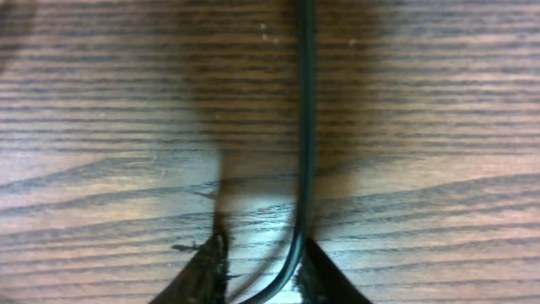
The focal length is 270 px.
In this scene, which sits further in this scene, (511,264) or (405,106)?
(511,264)

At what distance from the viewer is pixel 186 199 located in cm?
8.9

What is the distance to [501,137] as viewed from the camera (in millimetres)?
72

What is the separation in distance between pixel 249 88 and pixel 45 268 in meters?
0.116

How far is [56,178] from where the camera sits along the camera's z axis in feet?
0.289

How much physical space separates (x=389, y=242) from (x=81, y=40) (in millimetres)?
108

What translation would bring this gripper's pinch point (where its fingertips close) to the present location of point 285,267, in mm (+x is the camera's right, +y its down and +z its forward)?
(7, 7, 4)

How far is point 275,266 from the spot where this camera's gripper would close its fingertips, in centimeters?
1.1

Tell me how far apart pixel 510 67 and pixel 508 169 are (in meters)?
0.030

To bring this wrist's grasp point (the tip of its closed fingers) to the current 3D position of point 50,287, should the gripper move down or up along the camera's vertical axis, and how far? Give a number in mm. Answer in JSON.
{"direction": "down", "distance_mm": 24}

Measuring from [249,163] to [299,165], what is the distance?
0.048ft

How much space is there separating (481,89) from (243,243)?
8.3 centimetres

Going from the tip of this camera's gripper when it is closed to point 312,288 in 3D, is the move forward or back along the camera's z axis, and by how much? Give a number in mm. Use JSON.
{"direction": "back", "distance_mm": 19}

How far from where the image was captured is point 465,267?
0.314ft

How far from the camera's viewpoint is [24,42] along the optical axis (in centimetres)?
6.8

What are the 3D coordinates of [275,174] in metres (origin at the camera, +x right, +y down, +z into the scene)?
(0.002, 0.007, 0.082)

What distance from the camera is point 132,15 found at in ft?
0.207

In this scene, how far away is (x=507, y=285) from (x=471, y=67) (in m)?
0.086

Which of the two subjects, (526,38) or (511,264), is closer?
(526,38)

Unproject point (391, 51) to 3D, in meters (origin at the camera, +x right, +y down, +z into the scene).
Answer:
(0.029, -0.023, 0.063)

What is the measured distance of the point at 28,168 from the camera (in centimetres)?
8.7

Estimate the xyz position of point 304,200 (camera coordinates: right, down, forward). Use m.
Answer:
(0.011, 0.016, 0.086)

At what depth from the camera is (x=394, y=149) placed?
75 mm

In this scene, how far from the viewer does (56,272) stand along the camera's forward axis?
0.112m
